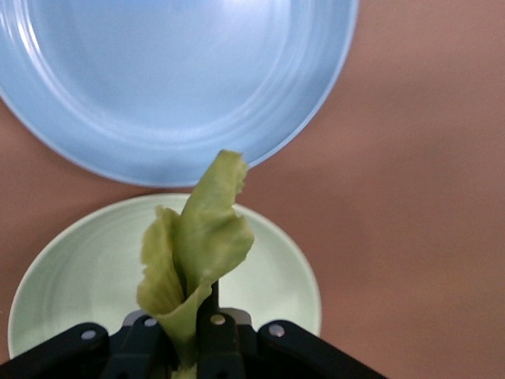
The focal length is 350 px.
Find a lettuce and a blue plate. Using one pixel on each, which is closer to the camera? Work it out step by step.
Lettuce: at (194, 246), depth ≈ 13.0 cm
Blue plate: at (147, 56), depth ≈ 19.9 cm
Compare the depths: 13.0 < 19.9
Closer: lettuce
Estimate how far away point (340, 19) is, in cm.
19.0
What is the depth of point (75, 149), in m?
0.19
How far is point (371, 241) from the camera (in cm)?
25.8
